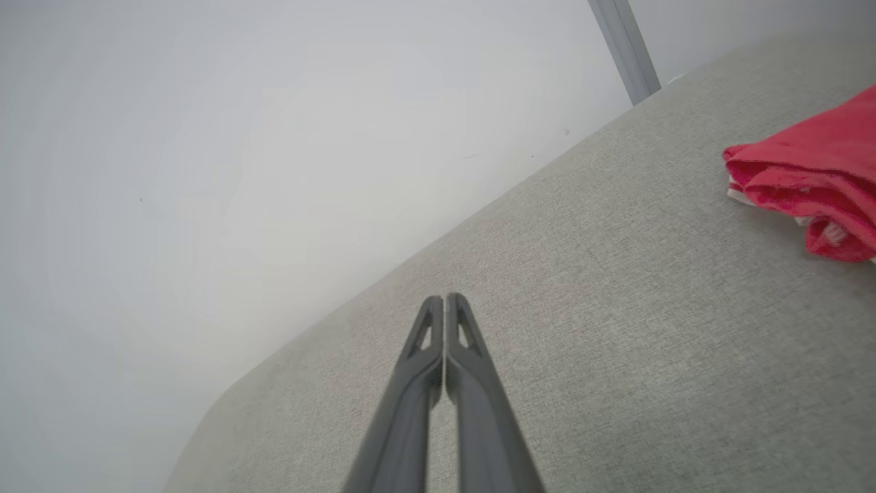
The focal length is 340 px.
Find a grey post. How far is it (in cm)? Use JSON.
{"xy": [625, 48], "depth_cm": 49.4}
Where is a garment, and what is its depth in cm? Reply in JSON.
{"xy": [811, 171], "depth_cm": 14.3}
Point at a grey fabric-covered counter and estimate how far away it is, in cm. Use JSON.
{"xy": [637, 329], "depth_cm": 19.1}
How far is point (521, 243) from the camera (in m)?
0.311
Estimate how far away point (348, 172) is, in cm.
50.4
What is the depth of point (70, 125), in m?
0.421
